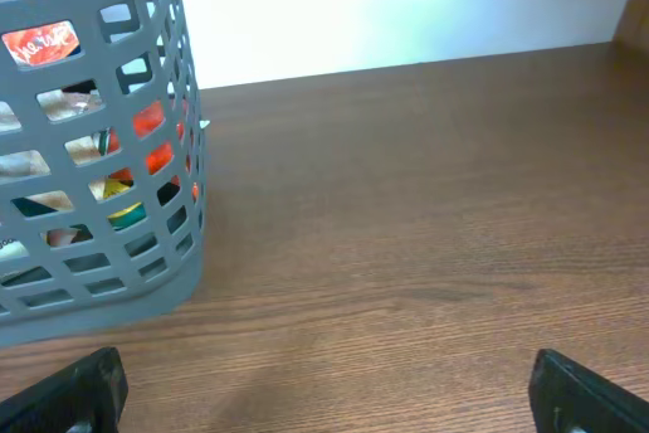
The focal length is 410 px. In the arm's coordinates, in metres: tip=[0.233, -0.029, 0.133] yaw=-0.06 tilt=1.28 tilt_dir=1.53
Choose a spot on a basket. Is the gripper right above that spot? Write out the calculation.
Basket: pixel (50, 288)
Where the gripper would land: below the image
Gap right in the image ≈ -0.174 m
Gap up in the image ≈ 0.106 m
Image right, in the arm's axes = (cos(yaw), sin(yaw)) = (cos(-0.06), sin(-0.06)) = (0.998, -0.060)
Image up, in the arm's axes = (-sin(yaw), cos(yaw)) = (0.060, 0.998)
Move = gap right × image right + gap up × image up = -0.174 × (0.998, -0.060) + 0.106 × (0.060, 0.998) = (-0.167, 0.116) m
Goal = tip + move = (0.233, -0.029) + (-0.167, 0.116) = (0.066, 0.087) m
Distance to move = √((-0.167)² + 0.116²) = 0.203 m
Lined up (within 0.02 m)? 0.203 ≥ 0.02, so no
